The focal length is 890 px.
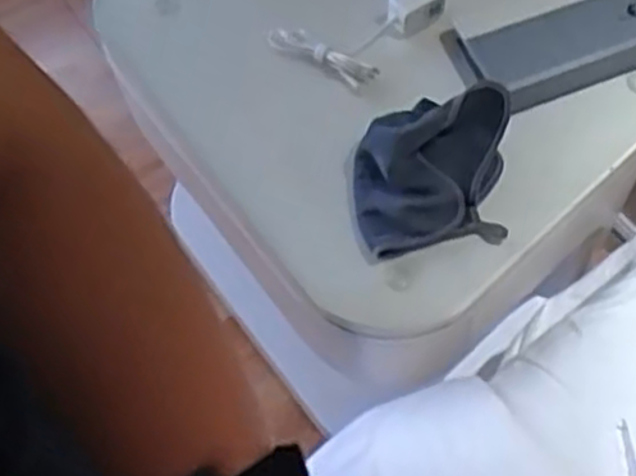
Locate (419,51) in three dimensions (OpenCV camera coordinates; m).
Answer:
(0.113, -0.209, 0.977)

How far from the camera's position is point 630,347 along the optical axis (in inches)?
33.78

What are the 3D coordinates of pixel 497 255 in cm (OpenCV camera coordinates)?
(17.5, 1.7, 85.4)

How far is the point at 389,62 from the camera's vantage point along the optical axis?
0.99 meters

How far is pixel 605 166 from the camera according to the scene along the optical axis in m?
0.89

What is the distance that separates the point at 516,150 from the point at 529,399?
0.880ft

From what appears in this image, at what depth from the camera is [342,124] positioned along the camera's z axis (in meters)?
0.99

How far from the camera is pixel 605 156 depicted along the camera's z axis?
2.924 ft

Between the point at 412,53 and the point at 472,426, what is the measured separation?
1.351 ft

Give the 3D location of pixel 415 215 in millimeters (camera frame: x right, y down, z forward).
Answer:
(96, -22, 868)

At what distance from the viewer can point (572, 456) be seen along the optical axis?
80.7cm

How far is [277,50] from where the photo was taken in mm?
998

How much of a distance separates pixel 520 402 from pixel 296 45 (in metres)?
0.45

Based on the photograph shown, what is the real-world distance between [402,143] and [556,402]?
290mm

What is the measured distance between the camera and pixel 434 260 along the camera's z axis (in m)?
0.87

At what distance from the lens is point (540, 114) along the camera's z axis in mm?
954

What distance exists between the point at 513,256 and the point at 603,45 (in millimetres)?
263
